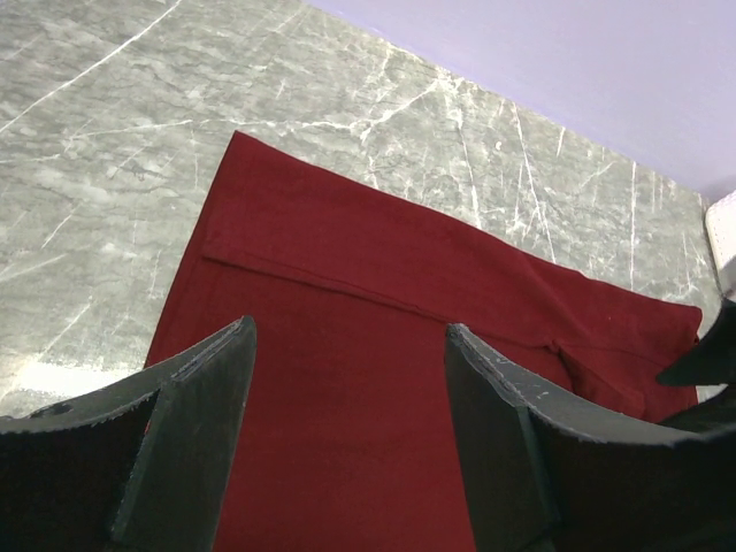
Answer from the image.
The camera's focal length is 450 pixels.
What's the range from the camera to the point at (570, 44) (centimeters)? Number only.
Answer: 53.4
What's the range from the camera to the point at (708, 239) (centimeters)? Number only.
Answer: 71.4
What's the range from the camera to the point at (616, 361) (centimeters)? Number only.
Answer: 51.0
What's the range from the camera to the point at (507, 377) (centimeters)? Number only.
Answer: 9.6
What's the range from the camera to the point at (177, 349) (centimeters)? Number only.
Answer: 32.0
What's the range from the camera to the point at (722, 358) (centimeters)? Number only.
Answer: 44.0
